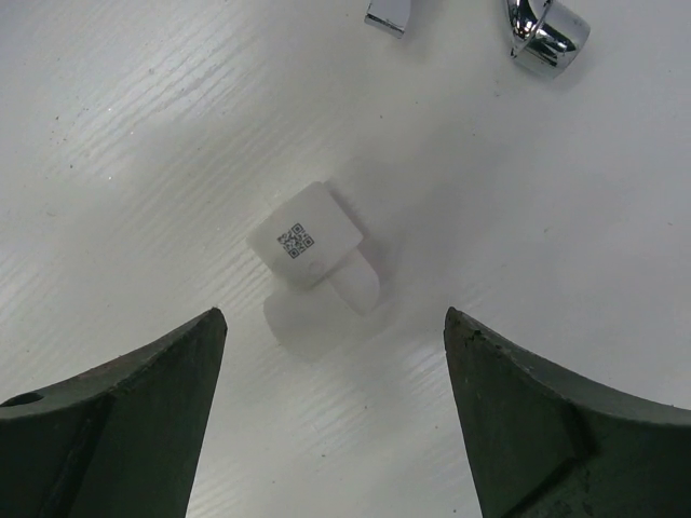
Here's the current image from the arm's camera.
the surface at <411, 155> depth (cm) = 18.0
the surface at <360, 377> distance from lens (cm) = 19.8
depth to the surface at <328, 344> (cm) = 19.6
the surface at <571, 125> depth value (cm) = 17.3
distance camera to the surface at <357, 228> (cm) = 18.6
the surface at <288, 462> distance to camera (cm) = 20.8
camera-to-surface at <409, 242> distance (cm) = 18.6
